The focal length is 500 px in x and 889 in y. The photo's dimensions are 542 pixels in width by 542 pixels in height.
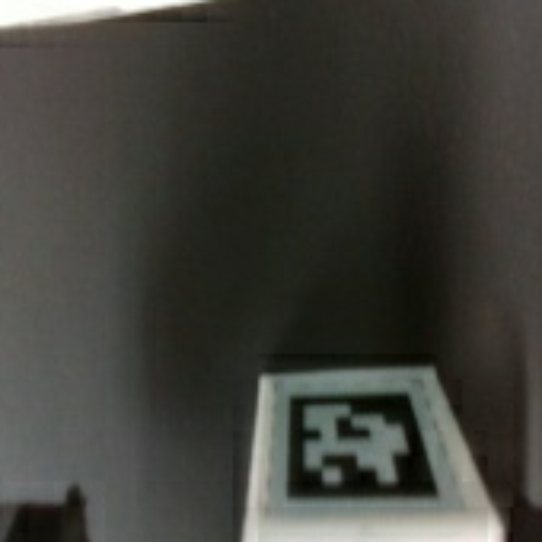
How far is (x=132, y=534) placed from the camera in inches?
3.76

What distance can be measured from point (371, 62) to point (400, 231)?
0.055ft

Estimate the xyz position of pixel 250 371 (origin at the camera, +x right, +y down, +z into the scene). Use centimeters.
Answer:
(-0.4, 1.0, 9.1)

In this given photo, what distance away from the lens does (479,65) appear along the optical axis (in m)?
0.082

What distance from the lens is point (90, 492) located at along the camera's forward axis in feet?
0.311

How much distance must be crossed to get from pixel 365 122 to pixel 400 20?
0.010m

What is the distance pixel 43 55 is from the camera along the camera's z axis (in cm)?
8.5

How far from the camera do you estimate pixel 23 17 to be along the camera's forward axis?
84mm

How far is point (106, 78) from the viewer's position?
0.085 metres

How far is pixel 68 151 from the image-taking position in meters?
0.087

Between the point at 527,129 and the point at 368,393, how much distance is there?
3.5cm

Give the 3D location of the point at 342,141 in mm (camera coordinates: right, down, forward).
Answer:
(12, -12, 85)

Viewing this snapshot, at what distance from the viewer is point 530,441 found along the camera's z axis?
0.295 feet

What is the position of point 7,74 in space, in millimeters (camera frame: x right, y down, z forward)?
(-45, -19, 85)

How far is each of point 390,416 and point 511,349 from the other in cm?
2.5

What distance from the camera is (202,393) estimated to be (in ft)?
0.300
